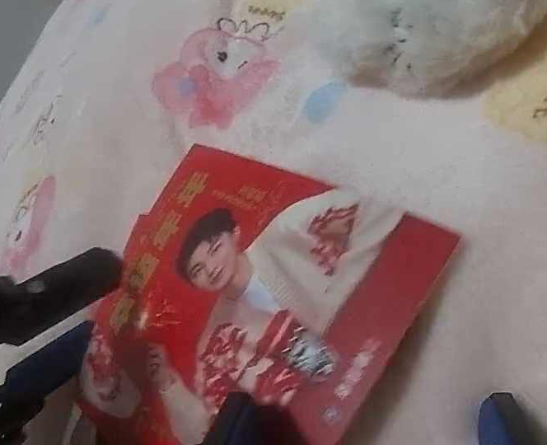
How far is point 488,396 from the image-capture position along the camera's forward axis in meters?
0.096

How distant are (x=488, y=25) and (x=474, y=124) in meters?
0.028

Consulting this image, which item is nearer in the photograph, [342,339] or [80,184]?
[342,339]

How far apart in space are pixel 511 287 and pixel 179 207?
12.2 cm

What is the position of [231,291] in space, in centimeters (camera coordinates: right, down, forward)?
(-1.3, 2.0, 15.2)

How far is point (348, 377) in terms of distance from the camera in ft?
0.379

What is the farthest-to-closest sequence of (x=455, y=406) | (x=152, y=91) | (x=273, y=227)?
(x=152, y=91) > (x=273, y=227) > (x=455, y=406)

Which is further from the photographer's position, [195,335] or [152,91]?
[152,91]

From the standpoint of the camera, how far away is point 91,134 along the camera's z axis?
27.8 centimetres

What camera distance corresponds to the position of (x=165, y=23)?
28.0 centimetres

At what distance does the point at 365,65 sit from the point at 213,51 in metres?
0.123

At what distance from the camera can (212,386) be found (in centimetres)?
14.3

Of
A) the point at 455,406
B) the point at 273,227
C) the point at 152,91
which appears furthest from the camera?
the point at 152,91

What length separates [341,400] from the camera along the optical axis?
0.114 meters

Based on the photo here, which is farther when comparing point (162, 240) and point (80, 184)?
point (80, 184)

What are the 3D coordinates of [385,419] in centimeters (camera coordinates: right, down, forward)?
(2.6, 4.6, 11.1)

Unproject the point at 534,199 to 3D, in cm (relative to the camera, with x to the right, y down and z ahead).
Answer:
(6.0, -0.6, 10.7)

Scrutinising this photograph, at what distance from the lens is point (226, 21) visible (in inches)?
10.24

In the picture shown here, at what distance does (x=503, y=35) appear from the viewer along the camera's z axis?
118 millimetres

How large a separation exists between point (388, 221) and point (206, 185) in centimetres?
7.7

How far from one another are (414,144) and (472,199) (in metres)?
0.027

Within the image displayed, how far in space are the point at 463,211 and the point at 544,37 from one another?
57mm

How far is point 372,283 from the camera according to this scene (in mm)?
123
